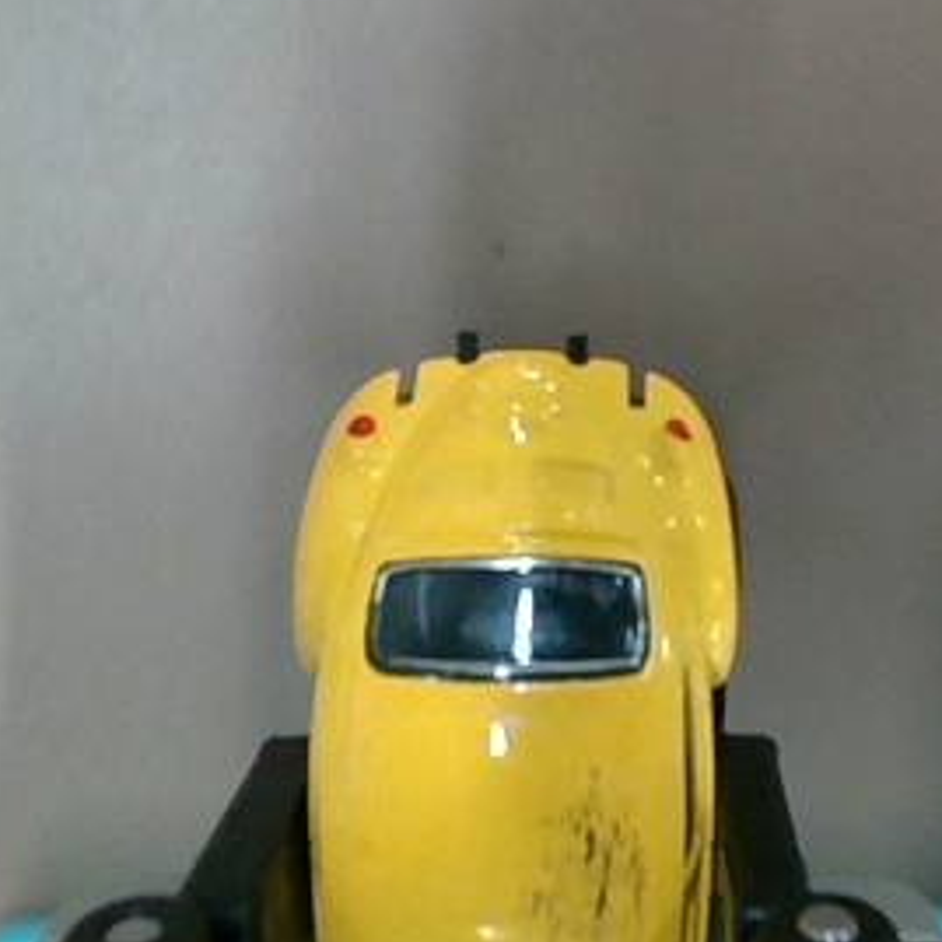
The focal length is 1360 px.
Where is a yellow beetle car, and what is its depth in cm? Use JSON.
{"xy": [513, 569], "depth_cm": 12.3}
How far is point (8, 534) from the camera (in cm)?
26.2
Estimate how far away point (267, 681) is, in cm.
27.6
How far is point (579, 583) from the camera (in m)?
0.124
